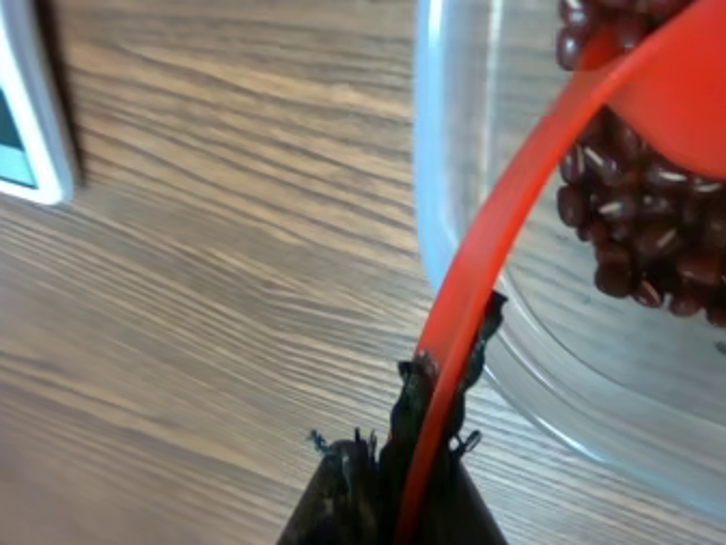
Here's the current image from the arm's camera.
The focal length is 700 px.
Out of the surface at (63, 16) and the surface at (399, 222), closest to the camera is the surface at (399, 222).
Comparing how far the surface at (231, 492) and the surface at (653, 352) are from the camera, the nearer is the surface at (653, 352).
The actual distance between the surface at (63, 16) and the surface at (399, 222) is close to 13.9 cm.
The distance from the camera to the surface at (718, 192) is 11.6 cm.
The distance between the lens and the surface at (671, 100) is 10.9 cm.
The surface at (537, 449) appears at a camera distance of 21.2 cm.
